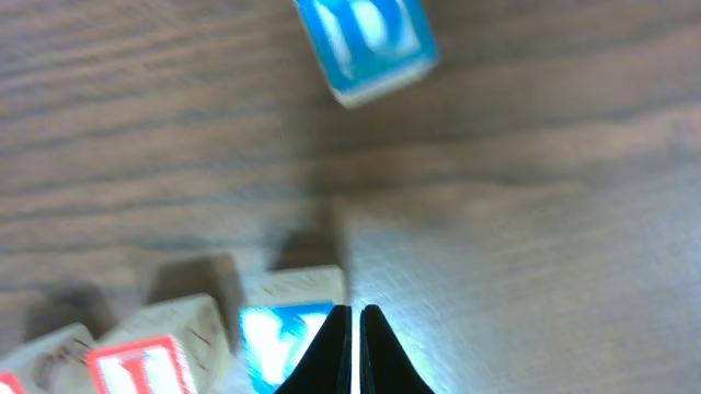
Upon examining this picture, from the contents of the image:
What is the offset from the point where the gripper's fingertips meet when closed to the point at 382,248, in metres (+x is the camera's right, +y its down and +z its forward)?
(0.012, -0.014, 0.039)

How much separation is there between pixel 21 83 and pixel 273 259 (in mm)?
110

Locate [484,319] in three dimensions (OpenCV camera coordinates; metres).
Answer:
(0.051, 0.047, 0.138)

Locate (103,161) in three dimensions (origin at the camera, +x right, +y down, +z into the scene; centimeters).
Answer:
(-9.2, -1.3, 13.0)

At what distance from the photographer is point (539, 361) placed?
5.51 inches

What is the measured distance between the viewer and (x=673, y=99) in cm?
12.5

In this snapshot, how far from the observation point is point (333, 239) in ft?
0.438

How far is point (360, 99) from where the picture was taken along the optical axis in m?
0.126

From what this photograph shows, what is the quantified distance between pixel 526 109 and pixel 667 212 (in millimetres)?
67

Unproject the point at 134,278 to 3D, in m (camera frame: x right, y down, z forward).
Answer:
(-0.085, 0.031, 0.137)

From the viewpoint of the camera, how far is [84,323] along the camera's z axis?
139mm

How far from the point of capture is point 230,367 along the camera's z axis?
14.1 cm

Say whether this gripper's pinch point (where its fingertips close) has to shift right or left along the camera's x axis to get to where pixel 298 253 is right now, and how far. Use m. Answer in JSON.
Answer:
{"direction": "left", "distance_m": 0.020}

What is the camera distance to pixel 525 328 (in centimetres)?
13.8

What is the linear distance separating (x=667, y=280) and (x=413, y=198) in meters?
0.103

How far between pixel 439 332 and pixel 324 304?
2.20 inches

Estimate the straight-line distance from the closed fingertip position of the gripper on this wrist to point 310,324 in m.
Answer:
0.017

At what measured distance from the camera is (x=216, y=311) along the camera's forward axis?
135 millimetres

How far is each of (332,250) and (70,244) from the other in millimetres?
100

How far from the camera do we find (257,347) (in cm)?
10.8

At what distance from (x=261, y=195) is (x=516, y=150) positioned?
0.310 ft

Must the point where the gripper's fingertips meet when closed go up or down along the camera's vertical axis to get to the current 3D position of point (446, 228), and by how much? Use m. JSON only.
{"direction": "up", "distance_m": 0.022}
